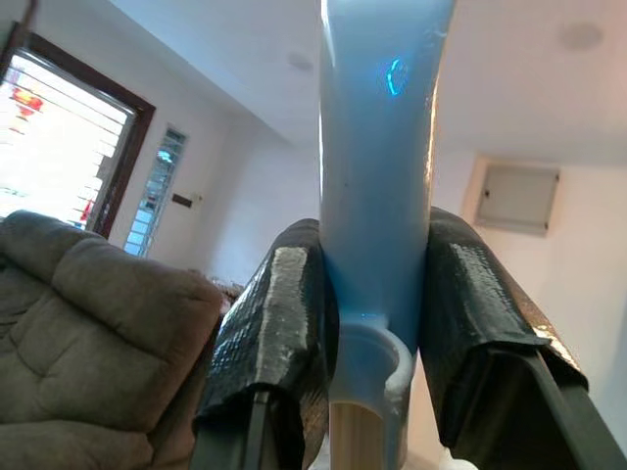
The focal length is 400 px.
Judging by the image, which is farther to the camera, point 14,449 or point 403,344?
point 14,449

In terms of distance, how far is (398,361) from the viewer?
7.0cm

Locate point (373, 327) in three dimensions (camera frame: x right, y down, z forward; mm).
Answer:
(10, 17, 71)

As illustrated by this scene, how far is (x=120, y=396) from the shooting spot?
0.900 metres

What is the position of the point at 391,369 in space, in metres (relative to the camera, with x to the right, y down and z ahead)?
(0.013, 0.025, 0.071)

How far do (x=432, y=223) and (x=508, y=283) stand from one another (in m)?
0.020

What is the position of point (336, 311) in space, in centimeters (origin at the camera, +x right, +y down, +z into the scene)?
(0.3, 1.5, 7.3)

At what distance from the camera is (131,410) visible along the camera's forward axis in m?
0.894

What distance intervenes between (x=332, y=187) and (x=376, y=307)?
0.024 meters

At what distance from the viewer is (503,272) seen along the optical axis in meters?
0.066

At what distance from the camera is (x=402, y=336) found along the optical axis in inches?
2.98

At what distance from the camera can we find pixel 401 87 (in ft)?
0.220

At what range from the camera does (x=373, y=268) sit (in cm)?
7.3

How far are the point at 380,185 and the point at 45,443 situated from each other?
1.060 m

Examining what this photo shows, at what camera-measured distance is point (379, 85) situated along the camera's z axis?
67mm

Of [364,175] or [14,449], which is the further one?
[14,449]

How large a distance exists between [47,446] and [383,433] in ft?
3.384

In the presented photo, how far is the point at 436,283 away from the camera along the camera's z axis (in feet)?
0.233

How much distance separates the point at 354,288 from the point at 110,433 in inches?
40.50

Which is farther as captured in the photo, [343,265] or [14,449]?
[14,449]
